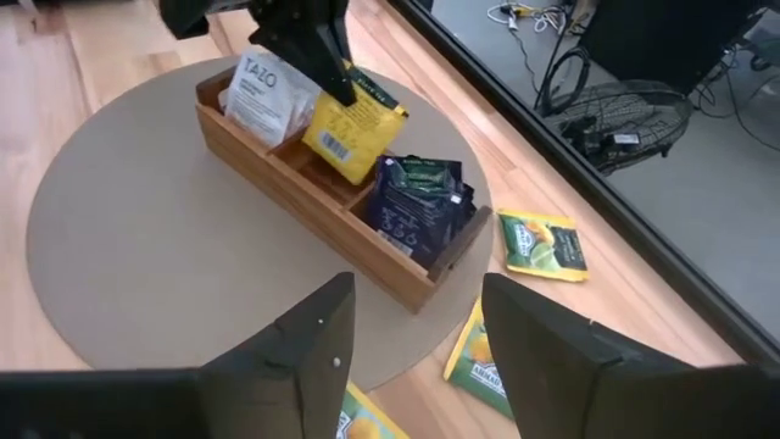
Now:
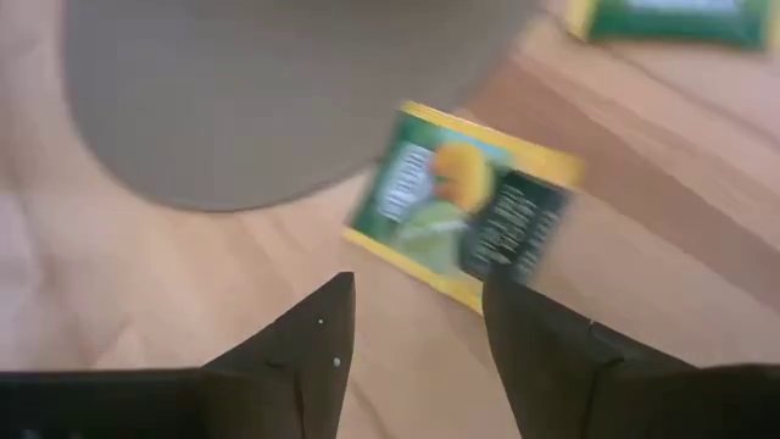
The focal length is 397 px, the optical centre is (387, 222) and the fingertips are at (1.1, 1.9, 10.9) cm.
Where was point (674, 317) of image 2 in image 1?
out of view
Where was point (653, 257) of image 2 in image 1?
out of view
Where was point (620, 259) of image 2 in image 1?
out of view
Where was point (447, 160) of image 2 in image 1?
[359, 430]
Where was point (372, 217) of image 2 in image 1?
out of view
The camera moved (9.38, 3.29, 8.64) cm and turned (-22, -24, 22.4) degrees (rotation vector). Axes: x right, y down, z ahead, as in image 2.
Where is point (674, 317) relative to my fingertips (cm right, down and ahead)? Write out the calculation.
Match in image 1: out of view, so can't triangulate
Estimated depth ≈ 12.7 cm
Right of the camera = (x - centre x) · depth / focal length = (674 - 387) · 12.7 / 397 = 9.2 cm
Down from the camera = (y - centre y) · depth / focal length = (317 - 222) · 12.7 / 397 = 3.0 cm
From the fingertips = (right, down, depth) - fingertips = (9.2, 3.0, 12.7) - (1.1, 1.9, 10.9) = (8.1, 1.1, 1.8) cm
Between the fingers? no
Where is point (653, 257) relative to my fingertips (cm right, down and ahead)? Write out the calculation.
Match in image 1: out of view, so can't triangulate
Estimated depth ≈ 13.2 cm
Right of the camera ≈ 9.0 cm
Down from the camera ≈ 1.2 cm
From the fingertips = (right, down, depth) - fingertips = (9.0, 1.2, 13.2) - (1.1, 1.9, 10.9) = (7.9, -0.7, 2.3) cm
Between the fingers? no
